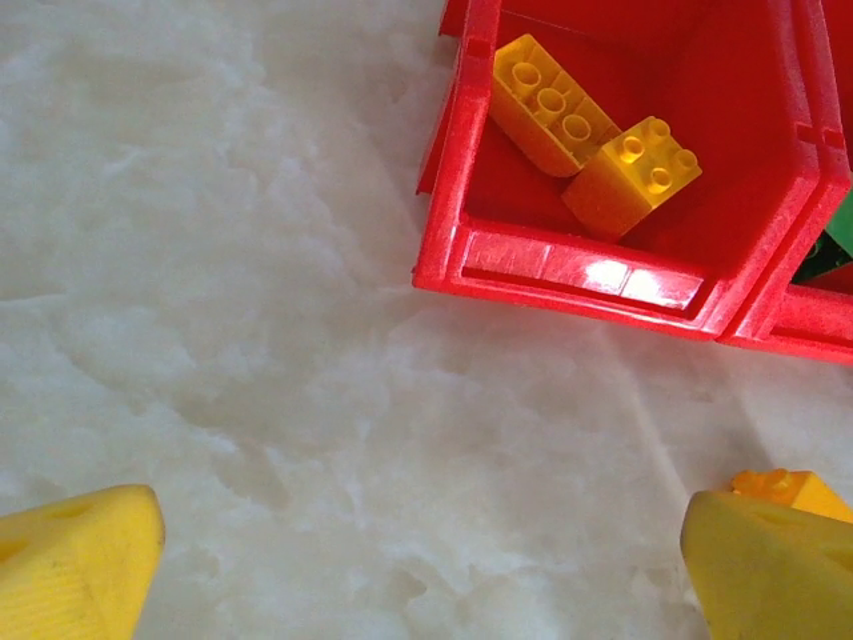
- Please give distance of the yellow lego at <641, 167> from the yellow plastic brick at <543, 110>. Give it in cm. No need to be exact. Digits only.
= 5
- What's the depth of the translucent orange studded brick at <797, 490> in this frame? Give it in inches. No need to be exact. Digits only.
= 7
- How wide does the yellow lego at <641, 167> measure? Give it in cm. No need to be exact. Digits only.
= 3
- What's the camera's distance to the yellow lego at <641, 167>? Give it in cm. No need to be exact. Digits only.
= 20
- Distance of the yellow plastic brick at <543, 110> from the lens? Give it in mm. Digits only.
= 221
